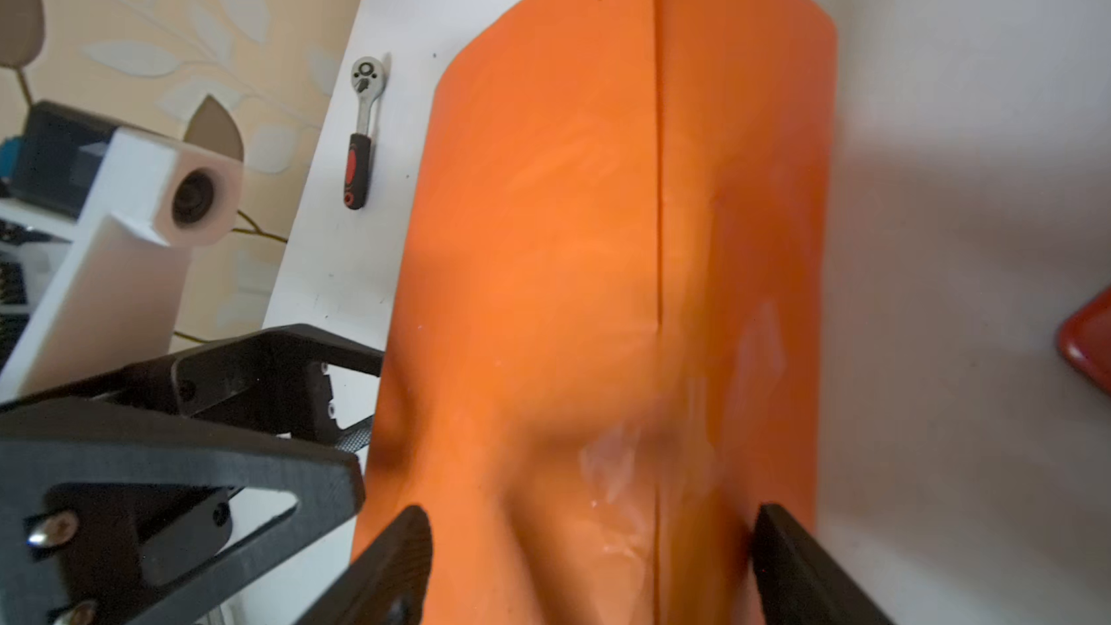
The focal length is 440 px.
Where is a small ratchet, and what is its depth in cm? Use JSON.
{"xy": [367, 79], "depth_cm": 42.8}
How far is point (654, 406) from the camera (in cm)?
8.8
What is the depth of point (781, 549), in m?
0.080
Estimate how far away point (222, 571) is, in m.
0.123
